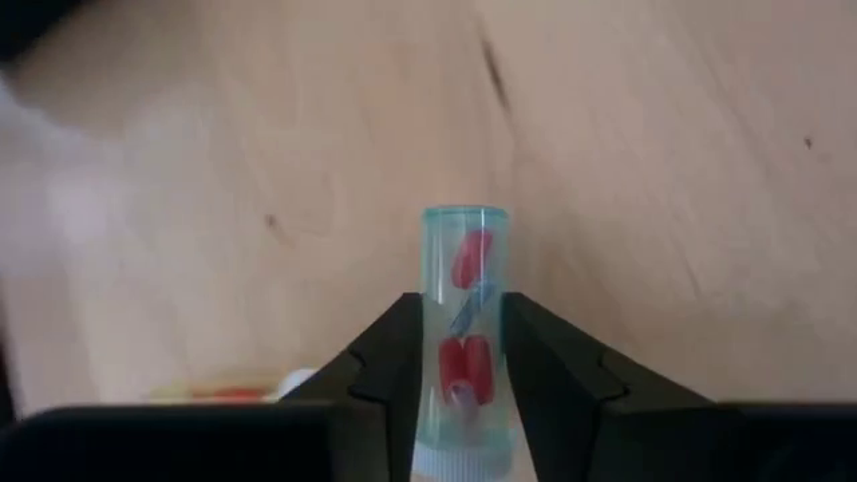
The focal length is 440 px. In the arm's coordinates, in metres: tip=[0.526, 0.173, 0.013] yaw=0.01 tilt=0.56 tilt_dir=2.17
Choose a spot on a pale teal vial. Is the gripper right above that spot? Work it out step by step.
Pale teal vial: at (465, 287)
Going straight down, the gripper lands at: (468, 314)
Offset right in the image ≈ 0.001 m
Offset up in the image ≈ 0.007 m
Image right, in the arm's axes = (cos(yaw), sin(yaw)) = (cos(0.01), sin(0.01)) = (1.000, 0.010)
Image up, in the arm's axes = (-sin(yaw), cos(yaw)) = (-0.010, 1.000)
Move = offset right * image right + offset up * image up = 0.001 * (1.000, 0.010) + 0.007 * (-0.010, 1.000) = (0.001, 0.007) m
Goal = tip + move = (0.526, 0.173) + (0.001, 0.007) = (0.527, 0.180) m
Length of the move = sqrt(0.001^2 + 0.007^2) = 0.007 m
Lined up (within 0.02 m)? 0.007 < 0.02, so yes
